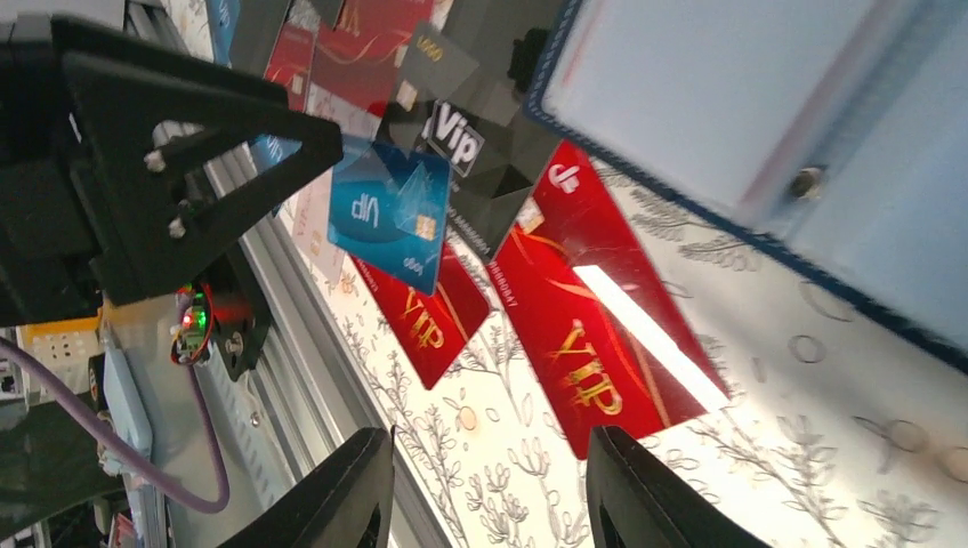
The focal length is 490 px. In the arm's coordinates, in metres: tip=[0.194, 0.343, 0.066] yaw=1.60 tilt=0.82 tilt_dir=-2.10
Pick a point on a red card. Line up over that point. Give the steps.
Red card: at (620, 362)
Where the gripper would land: (637, 390)
Gap right in the image ~ -0.006 m
Gap up in the image ~ 0.008 m
Image right, in the arm's axes = (cos(yaw), sin(yaw)) = (cos(1.60), sin(1.60)) = (-0.029, 1.000)
Image up, in the arm's axes = (-sin(yaw), cos(yaw)) = (-1.000, -0.029)
Move = gap right * image right + gap up * image up = -0.006 * (-0.029, 1.000) + 0.008 * (-1.000, -0.029) = (-0.008, -0.006) m
Target = tip + move = (0.194, 0.343) + (-0.008, -0.006) = (0.186, 0.337) m
Distance to move = sqrt((-0.008)**2 + (-0.006)**2) = 0.010 m
Lined up already (within 0.02 m)? 0.010 < 0.02, so yes
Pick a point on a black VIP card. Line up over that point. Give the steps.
Black VIP card: at (454, 119)
Where the gripper would land: (637, 390)
Gap right in the image ~ -0.068 m
Gap up in the image ~ 0.088 m
Image right, in the arm's axes = (cos(yaw), sin(yaw)) = (cos(1.60), sin(1.60)) = (-0.029, 1.000)
Image up, in the arm's axes = (-sin(yaw), cos(yaw)) = (-1.000, -0.029)
Move = gap right * image right + gap up * image up = -0.068 * (-0.029, 1.000) + 0.088 * (-1.000, -0.029) = (-0.086, -0.071) m
Target = tip + move = (0.194, 0.343) + (-0.086, -0.071) = (0.108, 0.272) m
Distance to move = sqrt((-0.086)**2 + (-0.071)**2) = 0.112 m
Lined up already (within 0.02 m)? 0.112 >= 0.02, so no
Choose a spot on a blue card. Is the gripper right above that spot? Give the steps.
Blue card: at (392, 183)
Where the gripper would land: (637, 390)
Gap right in the image ~ -0.108 m
Gap up in the image ~ 0.069 m
Image right, in the arm's axes = (cos(yaw), sin(yaw)) = (cos(1.60), sin(1.60)) = (-0.029, 1.000)
Image up, in the arm's axes = (-sin(yaw), cos(yaw)) = (-1.000, -0.029)
Move = gap right * image right + gap up * image up = -0.108 * (-0.029, 1.000) + 0.069 * (-1.000, -0.029) = (-0.066, -0.110) m
Target = tip + move = (0.194, 0.343) + (-0.066, -0.110) = (0.128, 0.233) m
Distance to move = sqrt((-0.066)**2 + (-0.110)**2) = 0.128 m
Lined up (within 0.02 m)? 0.128 >= 0.02, so no
